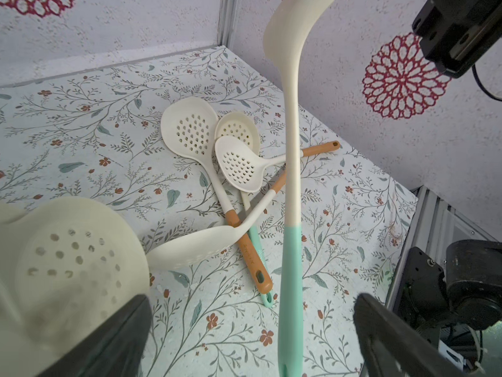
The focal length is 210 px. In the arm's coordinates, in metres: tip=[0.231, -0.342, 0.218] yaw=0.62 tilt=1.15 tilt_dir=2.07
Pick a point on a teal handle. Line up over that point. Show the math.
Teal handle: at (252, 233)
Going straight down, the gripper lands at: (211, 342)
Offset right in the picture ~ 0.046 m
Offset up in the picture ~ 0.135 m
Picture right, in the arm's axes = (cos(yaw), sin(yaw)) = (cos(0.62), sin(0.62)) = (0.814, 0.581)
Picture up, in the arm's axes = (-sin(yaw), cos(yaw)) = (-0.581, 0.814)
Move = offset right * picture right + offset up * picture up = 0.046 * (0.814, 0.581) + 0.135 * (-0.581, 0.814) = (-0.041, 0.137) m
Target = tip + move = (0.231, -0.342) + (-0.041, 0.137) = (0.190, -0.205) m
Distance to move = sqrt((-0.041)**2 + 0.137**2) = 0.143 m
Lined up to begin with (within 0.02 m)? 0.143 >= 0.02, so no
